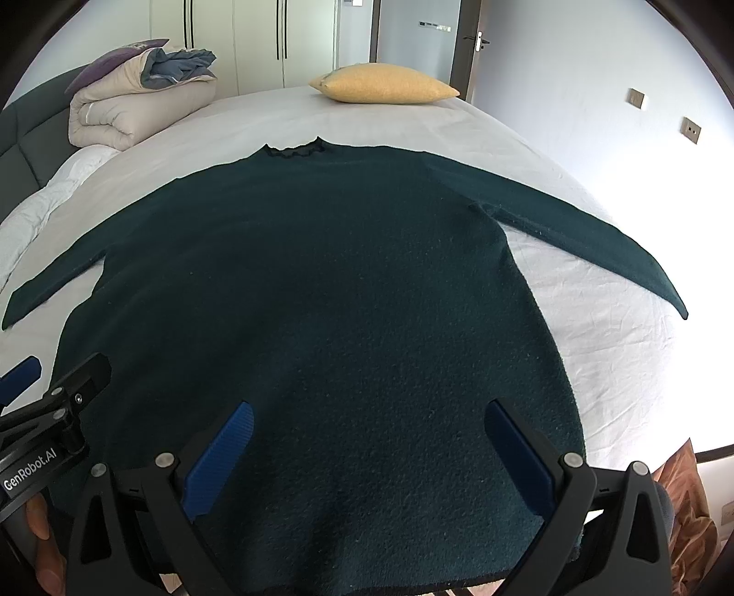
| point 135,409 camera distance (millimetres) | 150 |
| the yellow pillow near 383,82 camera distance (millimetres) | 608 |
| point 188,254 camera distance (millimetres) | 244 |
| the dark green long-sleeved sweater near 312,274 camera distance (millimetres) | 231 |
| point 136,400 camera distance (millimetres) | 154 |
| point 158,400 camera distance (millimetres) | 158 |
